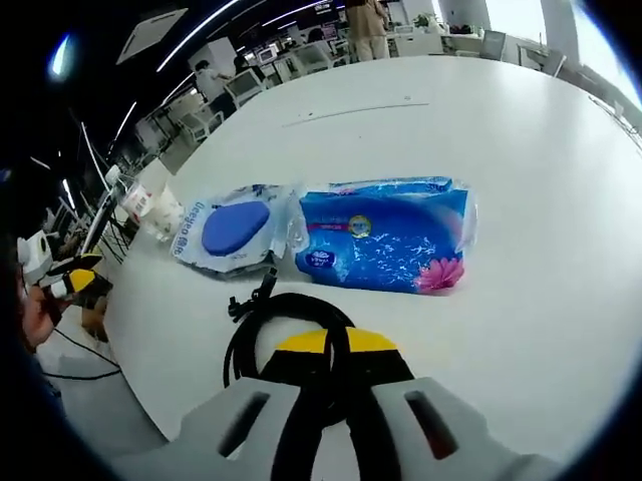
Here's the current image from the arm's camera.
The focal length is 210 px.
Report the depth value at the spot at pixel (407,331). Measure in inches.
4.8 inches
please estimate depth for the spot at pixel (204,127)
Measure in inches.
90.1 inches
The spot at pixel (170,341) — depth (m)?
0.175 meters
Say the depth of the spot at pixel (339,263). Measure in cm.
15.7 centimeters
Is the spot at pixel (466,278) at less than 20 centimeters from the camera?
yep
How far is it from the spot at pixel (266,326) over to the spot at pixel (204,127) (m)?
3.159 meters
